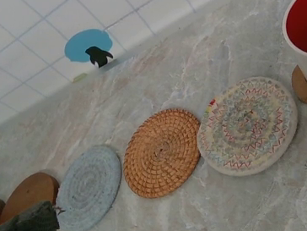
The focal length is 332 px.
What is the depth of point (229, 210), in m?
0.298
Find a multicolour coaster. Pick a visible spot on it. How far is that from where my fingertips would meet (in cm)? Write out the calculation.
Where the fingertips would meet: pixel (194, 217), depth ~ 9.5 cm
Multicolour coaster: pixel (247, 127), depth ~ 32.5 cm
Forward = object depth - fingertip depth = 32.5 - 9.5 = 23.0 cm
Right of the fingertips ~ 5.7 cm
Down from the fingertips ~ -0.5 cm
Straight-line distance = sqrt(forward**2 + right**2 + down**2) = sqrt(23.0**2 + 5.7**2 + (-0.5)**2) = 23.7 cm
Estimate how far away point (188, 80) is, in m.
0.419
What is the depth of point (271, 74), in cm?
35.1
